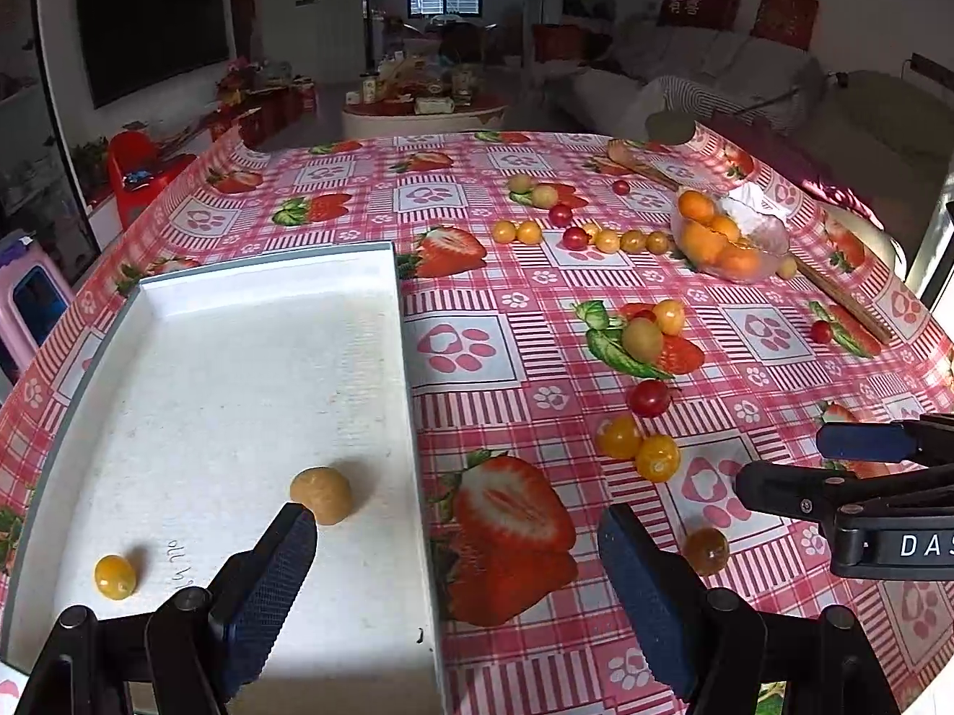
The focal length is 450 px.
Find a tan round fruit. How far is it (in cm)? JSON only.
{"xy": [321, 496], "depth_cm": 17.7}
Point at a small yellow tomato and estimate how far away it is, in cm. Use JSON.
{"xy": [115, 577], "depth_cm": 14.3}
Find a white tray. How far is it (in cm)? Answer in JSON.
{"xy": [199, 358], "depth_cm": 26.4}
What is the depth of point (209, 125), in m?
2.279
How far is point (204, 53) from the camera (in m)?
2.200
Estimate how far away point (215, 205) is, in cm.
43.7
